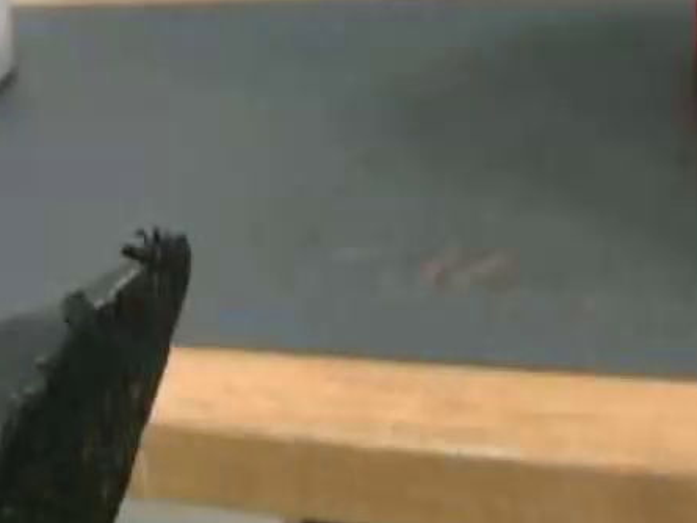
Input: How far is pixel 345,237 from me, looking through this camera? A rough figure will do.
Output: 29 cm.
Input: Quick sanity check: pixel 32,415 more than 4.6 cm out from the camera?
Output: Yes.
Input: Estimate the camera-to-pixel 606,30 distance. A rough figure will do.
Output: 45 cm.
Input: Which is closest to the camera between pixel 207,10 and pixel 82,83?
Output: Pixel 82,83.
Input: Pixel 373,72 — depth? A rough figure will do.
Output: 44 cm.
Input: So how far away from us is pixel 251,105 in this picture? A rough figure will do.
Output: 42 cm.
